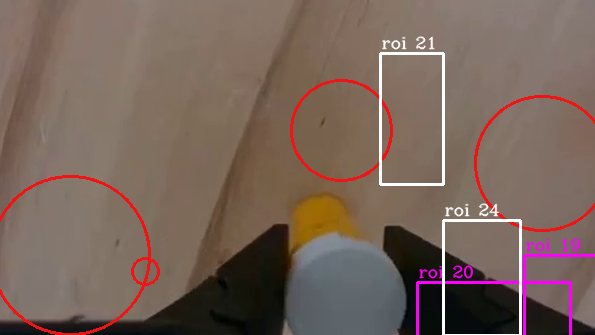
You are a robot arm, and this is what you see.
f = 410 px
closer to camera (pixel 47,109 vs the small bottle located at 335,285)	The small bottle located at 335,285
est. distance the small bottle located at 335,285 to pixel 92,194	10.4 centimetres
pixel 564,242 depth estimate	14.6 centimetres
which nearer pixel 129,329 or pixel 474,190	Pixel 129,329
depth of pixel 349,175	14.3 centimetres
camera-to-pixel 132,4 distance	13.6 centimetres
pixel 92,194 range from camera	14.6 centimetres
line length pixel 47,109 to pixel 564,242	19.2 centimetres
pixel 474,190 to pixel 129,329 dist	13.4 centimetres
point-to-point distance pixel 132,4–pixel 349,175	9.3 centimetres
